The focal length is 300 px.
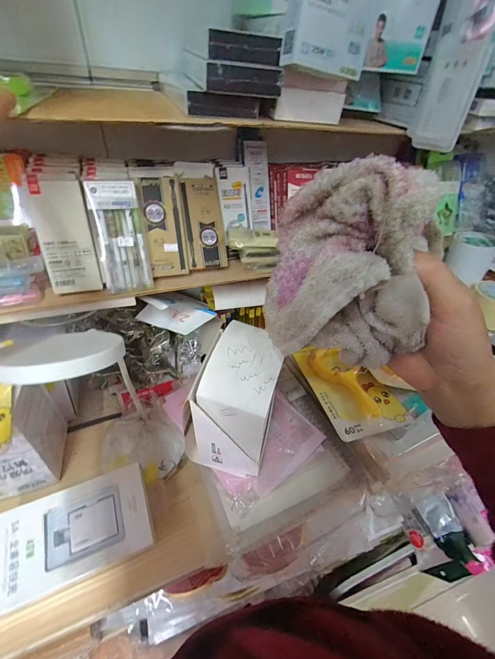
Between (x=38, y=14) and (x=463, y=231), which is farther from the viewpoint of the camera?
(x=463, y=231)

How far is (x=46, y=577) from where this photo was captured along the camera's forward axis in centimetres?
33.1

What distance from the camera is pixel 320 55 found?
0.332 meters

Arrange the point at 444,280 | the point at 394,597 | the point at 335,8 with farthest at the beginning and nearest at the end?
the point at 394,597 > the point at 335,8 > the point at 444,280

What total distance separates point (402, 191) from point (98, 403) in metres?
0.583

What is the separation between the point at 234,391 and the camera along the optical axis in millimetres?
313

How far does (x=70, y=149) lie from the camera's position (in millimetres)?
488

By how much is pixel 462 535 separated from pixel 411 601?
0.670 meters

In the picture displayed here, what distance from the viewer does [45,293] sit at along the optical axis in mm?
437

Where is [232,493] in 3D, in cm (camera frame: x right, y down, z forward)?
(-1.8, 20.5, 37.0)

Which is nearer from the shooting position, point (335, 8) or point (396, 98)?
point (335, 8)

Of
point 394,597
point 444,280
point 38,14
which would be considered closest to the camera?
point 444,280

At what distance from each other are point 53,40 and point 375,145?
0.712 meters

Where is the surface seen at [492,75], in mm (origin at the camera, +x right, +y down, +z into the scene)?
(360, -374, 434)

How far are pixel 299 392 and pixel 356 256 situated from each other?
1.225ft

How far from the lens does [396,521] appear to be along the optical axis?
56.6 cm

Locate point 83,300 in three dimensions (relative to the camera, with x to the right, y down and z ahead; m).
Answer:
(-0.251, -0.045, 0.451)

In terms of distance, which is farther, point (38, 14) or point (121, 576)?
point (38, 14)

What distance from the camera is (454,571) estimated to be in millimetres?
592

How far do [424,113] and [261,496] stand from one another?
0.564m

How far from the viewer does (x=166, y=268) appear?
1.585 ft

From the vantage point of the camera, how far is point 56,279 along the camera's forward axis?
1.392ft

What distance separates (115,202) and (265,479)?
0.434 meters
